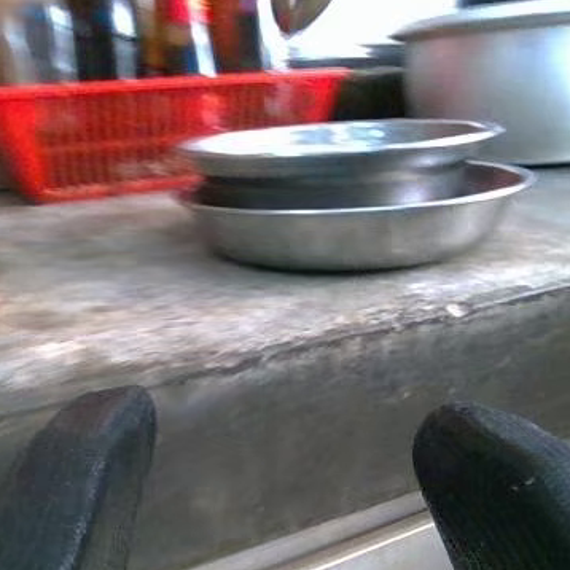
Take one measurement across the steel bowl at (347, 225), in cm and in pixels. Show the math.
Actual span ≈ 12.7 cm
Edge pixels: (209, 243), (505, 206)
Span in the image = √((505 − 209)² + (243 − 206)²) = 298 px
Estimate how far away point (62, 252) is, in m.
0.344
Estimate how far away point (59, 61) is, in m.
0.477
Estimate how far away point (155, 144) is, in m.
0.505
